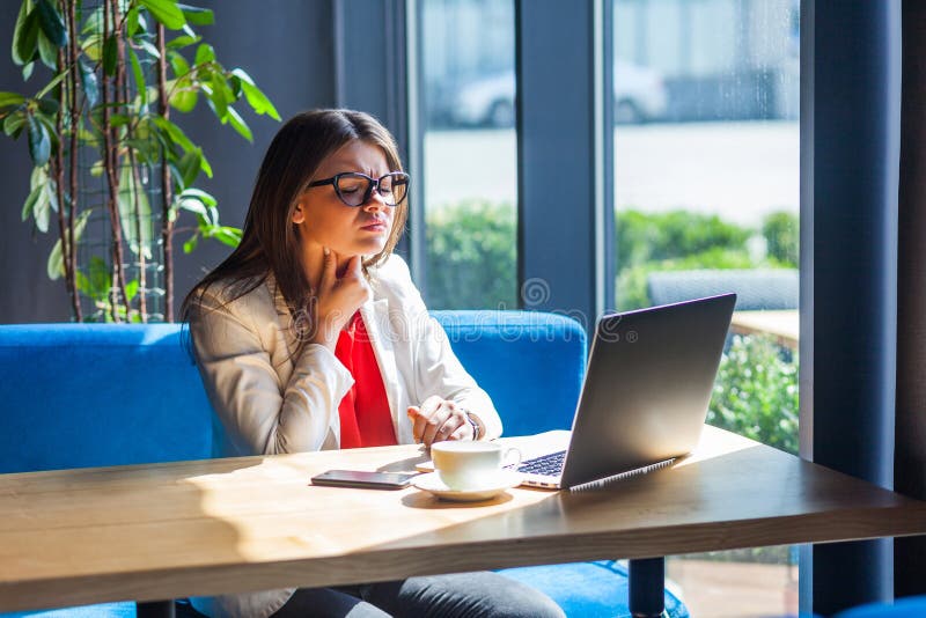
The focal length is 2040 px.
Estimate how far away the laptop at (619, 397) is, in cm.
283.6
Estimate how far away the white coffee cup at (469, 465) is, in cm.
275.5
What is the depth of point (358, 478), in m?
2.840
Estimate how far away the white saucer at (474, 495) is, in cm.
274.2
